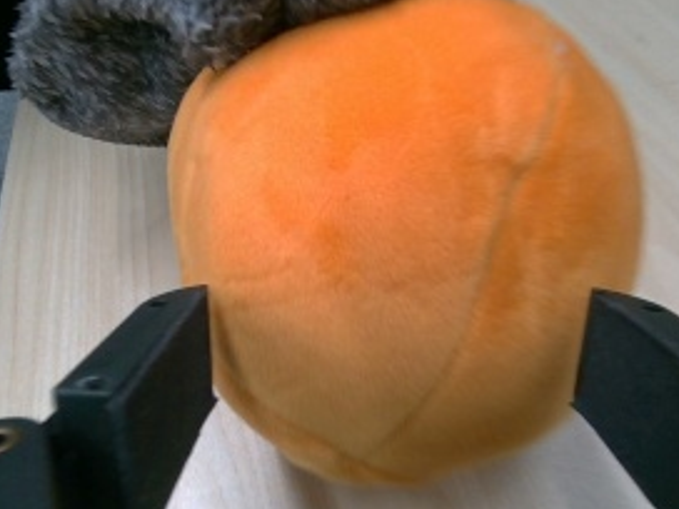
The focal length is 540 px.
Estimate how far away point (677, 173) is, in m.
0.238
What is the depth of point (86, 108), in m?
0.160
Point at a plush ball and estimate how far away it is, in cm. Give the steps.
Position in the image: (405, 173)
Edges: (344, 19), (487, 458)
Size in pixels = √((487 − 344)² + (458 − 19)²) = 462 px
Real size ≈ 9.9 cm
Distance = focal length × real size ÷ size in pixels = 540 × 9.9 ÷ 462 = 11.6 cm
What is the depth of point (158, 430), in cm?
7.2
